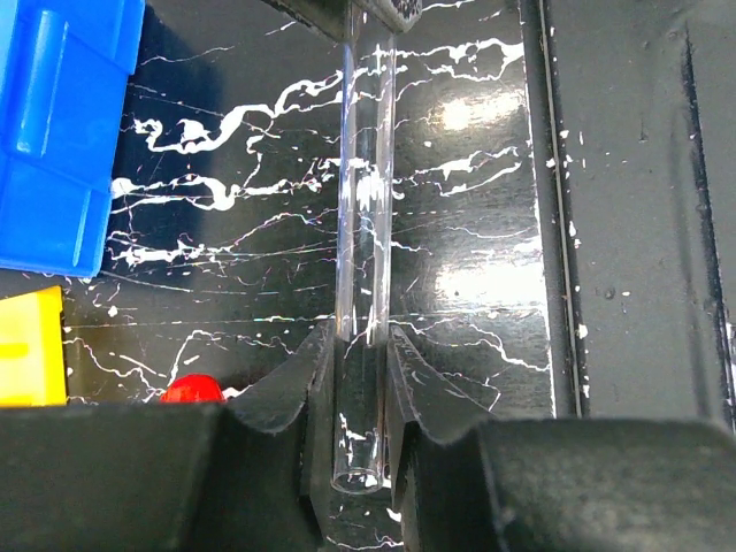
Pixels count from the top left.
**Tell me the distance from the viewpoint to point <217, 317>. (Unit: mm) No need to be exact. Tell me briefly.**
I'd say 263 mm.

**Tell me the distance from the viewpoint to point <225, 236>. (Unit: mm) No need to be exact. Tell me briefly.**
I'd say 267 mm.

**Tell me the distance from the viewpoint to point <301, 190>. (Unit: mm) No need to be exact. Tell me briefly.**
I'd say 259 mm.

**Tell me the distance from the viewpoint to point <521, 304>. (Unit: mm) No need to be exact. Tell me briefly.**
I'd say 224 mm.

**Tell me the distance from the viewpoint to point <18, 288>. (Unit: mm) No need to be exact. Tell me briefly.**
I'd say 302 mm.

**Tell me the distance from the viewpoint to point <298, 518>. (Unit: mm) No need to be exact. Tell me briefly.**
I'd say 68 mm.

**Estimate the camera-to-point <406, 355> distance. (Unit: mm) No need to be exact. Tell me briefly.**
Maybe 115 mm.

